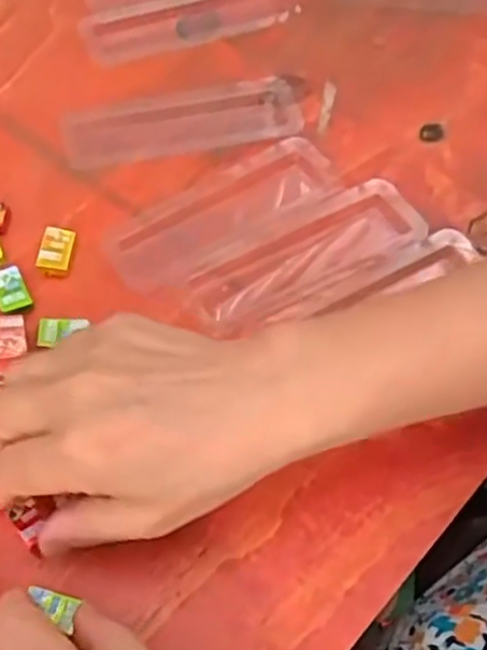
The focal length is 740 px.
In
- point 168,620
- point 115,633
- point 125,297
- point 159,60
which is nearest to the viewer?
point 115,633

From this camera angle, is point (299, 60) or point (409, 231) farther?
point (299, 60)

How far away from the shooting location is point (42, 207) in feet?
1.383

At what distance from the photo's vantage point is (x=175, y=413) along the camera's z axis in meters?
0.267

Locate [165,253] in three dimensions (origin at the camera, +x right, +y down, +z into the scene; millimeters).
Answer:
(-44, -37, 409)

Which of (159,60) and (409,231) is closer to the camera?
(409,231)

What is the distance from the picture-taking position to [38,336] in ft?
1.212

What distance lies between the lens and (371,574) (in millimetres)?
324

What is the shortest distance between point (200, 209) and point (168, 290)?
58 millimetres

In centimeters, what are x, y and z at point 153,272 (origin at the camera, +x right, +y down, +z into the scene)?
(-4.9, -2.6, 39.9)

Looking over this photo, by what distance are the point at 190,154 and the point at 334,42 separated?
12.9cm

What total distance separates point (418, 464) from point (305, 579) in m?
0.082

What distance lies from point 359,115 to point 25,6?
22.8cm

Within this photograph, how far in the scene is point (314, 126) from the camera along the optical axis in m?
0.466

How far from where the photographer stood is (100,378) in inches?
10.67

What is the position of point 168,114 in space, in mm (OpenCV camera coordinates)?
(-47, -122, 461)

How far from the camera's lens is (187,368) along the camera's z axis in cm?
28.1

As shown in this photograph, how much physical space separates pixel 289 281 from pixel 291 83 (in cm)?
14.2

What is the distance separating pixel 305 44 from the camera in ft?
1.631

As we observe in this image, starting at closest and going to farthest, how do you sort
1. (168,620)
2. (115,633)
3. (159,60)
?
(115,633) → (168,620) → (159,60)

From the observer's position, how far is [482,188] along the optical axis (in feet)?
1.481

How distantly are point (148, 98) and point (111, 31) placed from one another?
63mm

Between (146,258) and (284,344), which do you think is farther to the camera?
(146,258)
